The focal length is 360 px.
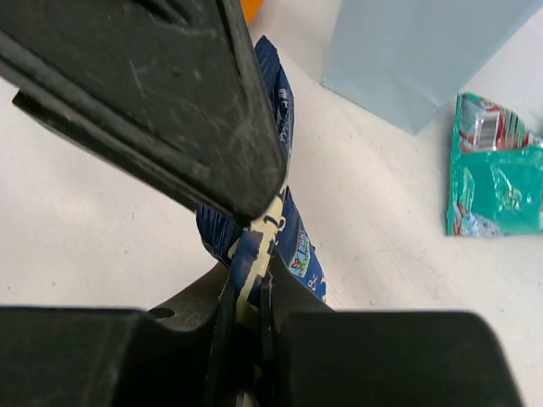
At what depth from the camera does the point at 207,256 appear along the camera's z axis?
1.044 ft

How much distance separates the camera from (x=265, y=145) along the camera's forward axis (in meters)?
0.07

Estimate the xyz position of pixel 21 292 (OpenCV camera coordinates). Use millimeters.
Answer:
(-214, 76, 305)

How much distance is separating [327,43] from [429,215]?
8.32 inches

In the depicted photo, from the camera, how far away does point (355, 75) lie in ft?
1.09

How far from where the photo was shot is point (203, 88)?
2.55 inches

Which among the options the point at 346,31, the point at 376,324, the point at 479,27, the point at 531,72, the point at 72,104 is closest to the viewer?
the point at 376,324

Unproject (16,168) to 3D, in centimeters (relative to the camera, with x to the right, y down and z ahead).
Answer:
(-24.2, -3.3, 34.0)

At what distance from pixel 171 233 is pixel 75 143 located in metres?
0.23

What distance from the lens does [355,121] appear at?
1.191 ft

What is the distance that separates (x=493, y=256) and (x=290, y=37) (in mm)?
299

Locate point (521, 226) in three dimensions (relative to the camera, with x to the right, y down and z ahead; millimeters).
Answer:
(220, 20, 316)

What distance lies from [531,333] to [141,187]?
1.202ft

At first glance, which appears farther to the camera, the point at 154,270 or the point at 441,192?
the point at 441,192

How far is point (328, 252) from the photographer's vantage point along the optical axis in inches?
12.68

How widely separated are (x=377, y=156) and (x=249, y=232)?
0.28 metres

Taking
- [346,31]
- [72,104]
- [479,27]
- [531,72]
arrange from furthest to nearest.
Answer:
1. [531,72]
2. [346,31]
3. [479,27]
4. [72,104]

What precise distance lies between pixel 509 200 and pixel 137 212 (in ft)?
1.08

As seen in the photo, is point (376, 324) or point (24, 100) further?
point (24, 100)

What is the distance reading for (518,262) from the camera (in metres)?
0.32

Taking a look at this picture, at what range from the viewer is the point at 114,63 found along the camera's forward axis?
0.198 ft

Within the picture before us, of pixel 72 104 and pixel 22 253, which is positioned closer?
pixel 72 104

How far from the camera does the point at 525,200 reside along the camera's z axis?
1.016 feet
